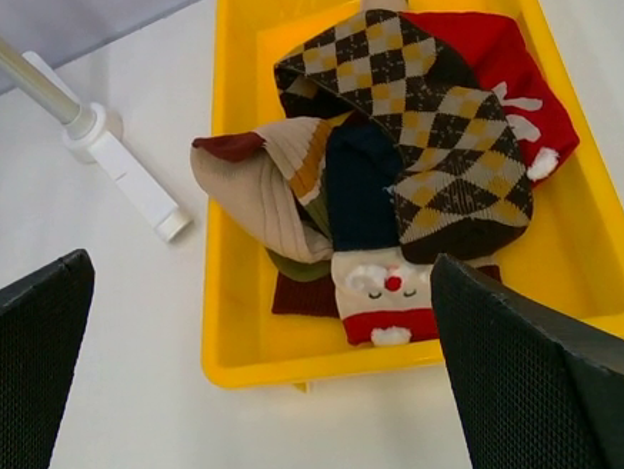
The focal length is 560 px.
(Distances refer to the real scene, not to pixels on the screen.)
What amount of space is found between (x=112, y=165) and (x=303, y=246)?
0.795 ft

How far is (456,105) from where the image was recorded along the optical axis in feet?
1.201

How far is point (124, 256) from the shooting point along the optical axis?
1.566ft

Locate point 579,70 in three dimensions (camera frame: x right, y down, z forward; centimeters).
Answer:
(19.4, -11.9, 41.3)

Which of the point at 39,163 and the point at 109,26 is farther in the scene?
the point at 109,26

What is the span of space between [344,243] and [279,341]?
0.277 ft

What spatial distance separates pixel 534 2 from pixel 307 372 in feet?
0.930

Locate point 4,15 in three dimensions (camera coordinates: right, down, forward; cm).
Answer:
(-35.0, -25.0, 59.6)

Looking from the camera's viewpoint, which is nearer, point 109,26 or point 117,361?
point 117,361

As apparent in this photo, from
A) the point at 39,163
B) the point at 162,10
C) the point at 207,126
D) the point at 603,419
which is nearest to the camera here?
the point at 603,419

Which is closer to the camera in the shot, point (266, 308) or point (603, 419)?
point (603, 419)

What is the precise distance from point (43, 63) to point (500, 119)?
20.71 inches

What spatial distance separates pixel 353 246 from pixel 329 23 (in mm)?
251

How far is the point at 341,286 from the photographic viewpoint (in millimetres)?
363

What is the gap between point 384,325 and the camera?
0.346 meters

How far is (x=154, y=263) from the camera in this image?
46.3 centimetres

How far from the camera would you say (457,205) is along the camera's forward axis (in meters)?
0.334

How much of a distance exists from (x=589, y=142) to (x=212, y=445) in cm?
30.1

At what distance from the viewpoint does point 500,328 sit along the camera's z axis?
11.2 cm

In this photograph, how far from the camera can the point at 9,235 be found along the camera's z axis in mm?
539

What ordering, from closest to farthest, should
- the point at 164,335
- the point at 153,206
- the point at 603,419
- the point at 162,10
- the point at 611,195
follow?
the point at 603,419, the point at 611,195, the point at 164,335, the point at 153,206, the point at 162,10

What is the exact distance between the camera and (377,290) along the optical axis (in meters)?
0.358

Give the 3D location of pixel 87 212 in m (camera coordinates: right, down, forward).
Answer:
(-0.213, -0.021, 0.516)
